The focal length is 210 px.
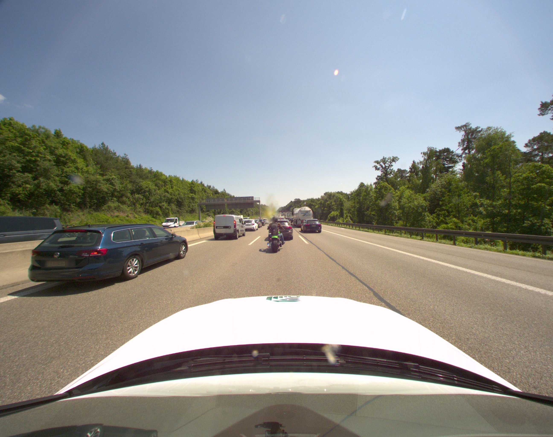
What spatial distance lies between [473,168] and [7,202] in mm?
63657

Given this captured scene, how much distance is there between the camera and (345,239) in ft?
47.3

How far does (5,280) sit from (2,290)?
12.1 inches

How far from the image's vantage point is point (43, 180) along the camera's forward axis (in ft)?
99.0

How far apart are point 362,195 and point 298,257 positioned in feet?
157

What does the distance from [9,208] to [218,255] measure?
120ft

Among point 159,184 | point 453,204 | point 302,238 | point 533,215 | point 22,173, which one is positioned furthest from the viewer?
point 159,184

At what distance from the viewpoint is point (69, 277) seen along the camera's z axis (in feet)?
14.1

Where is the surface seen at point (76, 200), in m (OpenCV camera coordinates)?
(-34.68, -2.75, 35.24)

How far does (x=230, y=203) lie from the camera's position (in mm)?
71930

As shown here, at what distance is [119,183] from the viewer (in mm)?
48164

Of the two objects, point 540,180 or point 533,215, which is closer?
point 540,180

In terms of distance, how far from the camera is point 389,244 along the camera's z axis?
11.7m

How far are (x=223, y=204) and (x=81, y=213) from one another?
38.9 m

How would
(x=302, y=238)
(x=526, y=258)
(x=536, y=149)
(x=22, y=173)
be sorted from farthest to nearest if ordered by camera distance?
(x=536, y=149) > (x=22, y=173) > (x=302, y=238) > (x=526, y=258)

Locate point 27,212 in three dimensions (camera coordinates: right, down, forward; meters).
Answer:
(-35.94, -0.63, 29.38)

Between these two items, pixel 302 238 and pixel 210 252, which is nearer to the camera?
pixel 210 252

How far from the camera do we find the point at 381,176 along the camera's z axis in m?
60.7

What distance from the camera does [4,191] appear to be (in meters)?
28.3

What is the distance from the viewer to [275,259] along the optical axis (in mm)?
7850

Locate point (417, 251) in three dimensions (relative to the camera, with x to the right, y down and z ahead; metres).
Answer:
(6.05, 1.48, 9.14)

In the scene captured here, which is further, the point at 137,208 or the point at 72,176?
the point at 137,208

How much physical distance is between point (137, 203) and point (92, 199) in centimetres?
1269
